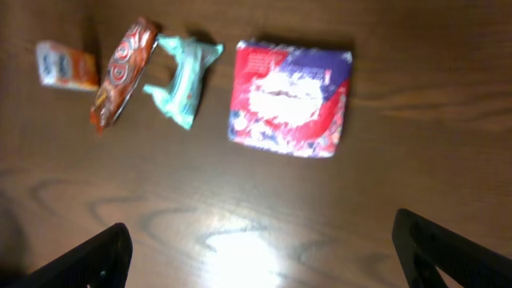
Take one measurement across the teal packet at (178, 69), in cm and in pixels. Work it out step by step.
Physical span ≈ 10.2 cm
Edge pixels: (161, 112), (192, 39)
Span in the image = √((192 − 161)² + (112 − 39)²) = 79 px
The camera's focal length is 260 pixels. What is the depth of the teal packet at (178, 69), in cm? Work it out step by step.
Distance from the camera = focal length × physical span ÷ span in the image = 260 × 10.2 ÷ 79 = 33.6 cm
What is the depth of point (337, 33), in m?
0.335
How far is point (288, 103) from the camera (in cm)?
29.2
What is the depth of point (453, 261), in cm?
6.6
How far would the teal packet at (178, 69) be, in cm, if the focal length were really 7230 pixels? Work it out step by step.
Distance from the camera = focal length × physical span ÷ span in the image = 7230 × 10.2 ÷ 79 = 933.5 cm
